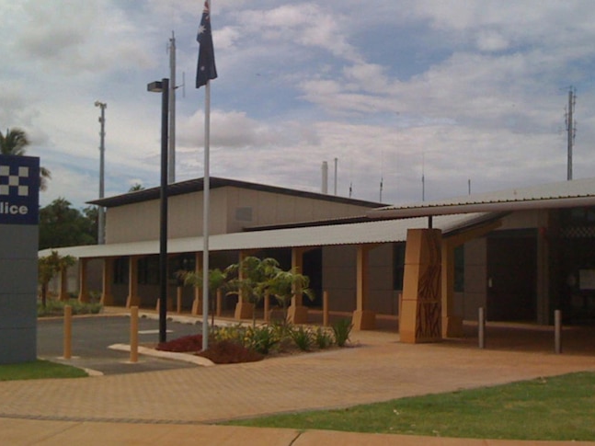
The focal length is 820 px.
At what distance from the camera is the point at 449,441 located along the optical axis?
8190mm

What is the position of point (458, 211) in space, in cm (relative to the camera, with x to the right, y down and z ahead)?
(359, -27, 1812)

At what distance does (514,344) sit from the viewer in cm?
1921

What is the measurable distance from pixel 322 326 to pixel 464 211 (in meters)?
8.14

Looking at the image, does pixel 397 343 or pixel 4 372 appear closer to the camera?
pixel 4 372

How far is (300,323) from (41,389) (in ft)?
48.2

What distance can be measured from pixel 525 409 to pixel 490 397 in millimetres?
1052

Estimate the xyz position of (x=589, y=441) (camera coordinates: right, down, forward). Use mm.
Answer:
(2922, 2189, 8058)

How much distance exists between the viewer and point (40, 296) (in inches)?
1691

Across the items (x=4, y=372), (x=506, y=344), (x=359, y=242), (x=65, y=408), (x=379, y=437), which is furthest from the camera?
(x=359, y=242)

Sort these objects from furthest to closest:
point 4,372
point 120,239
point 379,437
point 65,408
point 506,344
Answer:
1. point 120,239
2. point 506,344
3. point 4,372
4. point 65,408
5. point 379,437

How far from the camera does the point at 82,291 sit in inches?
1764

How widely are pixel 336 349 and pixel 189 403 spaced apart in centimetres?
752

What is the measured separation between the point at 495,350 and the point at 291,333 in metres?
4.51

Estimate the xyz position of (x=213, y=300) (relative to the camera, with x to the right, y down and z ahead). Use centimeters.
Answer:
(-352, 325, 3463)

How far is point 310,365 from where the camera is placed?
15.5m

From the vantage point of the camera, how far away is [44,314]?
111 feet

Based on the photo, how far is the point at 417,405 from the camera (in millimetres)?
10395

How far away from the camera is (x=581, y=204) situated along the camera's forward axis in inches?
599

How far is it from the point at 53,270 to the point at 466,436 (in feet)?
93.1

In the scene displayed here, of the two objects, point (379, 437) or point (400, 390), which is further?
point (400, 390)

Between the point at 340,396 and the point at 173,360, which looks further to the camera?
the point at 173,360

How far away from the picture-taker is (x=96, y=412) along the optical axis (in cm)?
1042
